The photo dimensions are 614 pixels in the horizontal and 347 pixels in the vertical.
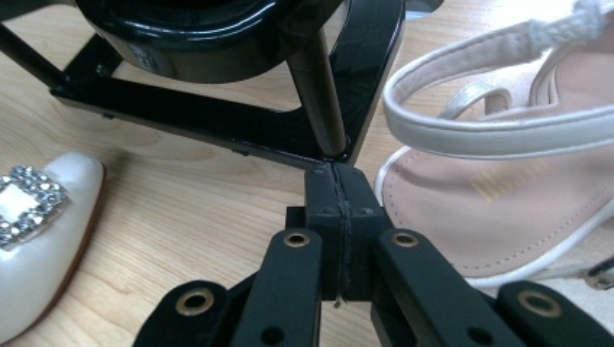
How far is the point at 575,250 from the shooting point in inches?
5.31

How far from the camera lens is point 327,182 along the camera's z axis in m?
0.10

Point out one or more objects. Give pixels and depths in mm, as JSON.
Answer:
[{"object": "strappy sandal", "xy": [507, 188], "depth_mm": 149}]

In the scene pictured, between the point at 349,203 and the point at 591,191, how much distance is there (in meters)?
0.11

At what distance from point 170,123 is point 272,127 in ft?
0.26

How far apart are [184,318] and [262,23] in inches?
3.18

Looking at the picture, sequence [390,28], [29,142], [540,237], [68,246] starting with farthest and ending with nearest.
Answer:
1. [29,142]
2. [390,28]
3. [68,246]
4. [540,237]

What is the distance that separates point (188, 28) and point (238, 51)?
1.7 centimetres

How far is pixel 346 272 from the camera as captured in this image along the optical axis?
81mm

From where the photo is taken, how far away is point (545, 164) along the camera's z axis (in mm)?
148

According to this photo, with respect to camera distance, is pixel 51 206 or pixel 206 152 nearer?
pixel 51 206

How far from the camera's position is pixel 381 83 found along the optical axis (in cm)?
19.3

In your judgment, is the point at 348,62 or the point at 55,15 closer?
the point at 348,62

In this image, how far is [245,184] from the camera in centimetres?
19.1

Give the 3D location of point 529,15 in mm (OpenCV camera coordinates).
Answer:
(141, -100, 198)

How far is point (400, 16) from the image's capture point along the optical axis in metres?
0.21

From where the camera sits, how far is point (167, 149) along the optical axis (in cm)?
21.9

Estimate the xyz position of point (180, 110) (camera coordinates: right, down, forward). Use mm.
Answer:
(-87, -44, 218)
